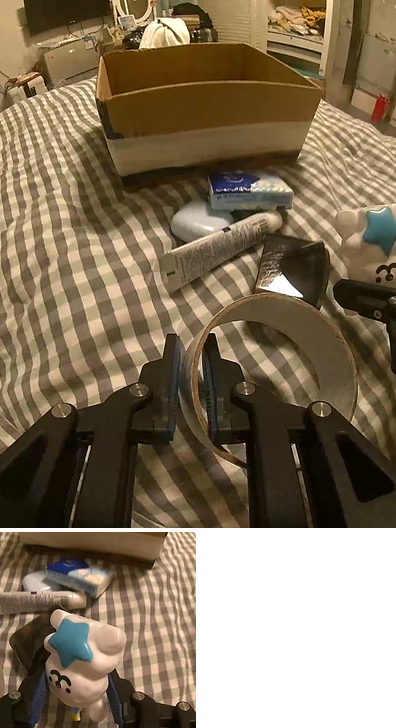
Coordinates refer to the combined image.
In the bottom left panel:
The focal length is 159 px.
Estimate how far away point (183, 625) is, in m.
0.174
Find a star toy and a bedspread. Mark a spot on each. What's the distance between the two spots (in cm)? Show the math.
Star toy: at (83, 656), depth ≈ 7.8 cm
Bedspread: at (192, 619), depth ≈ 17.2 cm
Difference across the image ≈ 15.4 cm
Depth difference = 17.2 - 7.8 = 9.4 cm
Total distance = √(difference across the image² + depth difference²) = √(15.4² + 9.4²) = 18.0 cm
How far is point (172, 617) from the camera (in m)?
0.171
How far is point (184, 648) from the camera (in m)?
0.154
